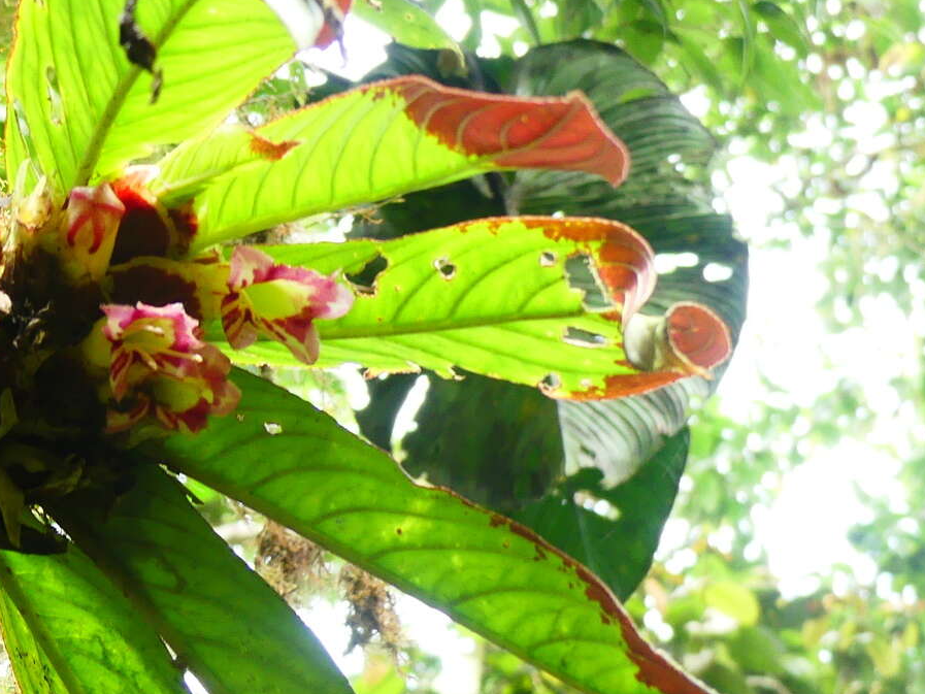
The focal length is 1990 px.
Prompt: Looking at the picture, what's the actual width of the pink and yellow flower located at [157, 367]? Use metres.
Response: 0.03 metres, roughly.

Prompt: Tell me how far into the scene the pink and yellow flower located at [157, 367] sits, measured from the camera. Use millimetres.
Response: The pink and yellow flower located at [157, 367] sits about 406 millimetres away.

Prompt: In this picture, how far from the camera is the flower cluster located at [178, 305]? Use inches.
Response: Its depth is about 16 inches.

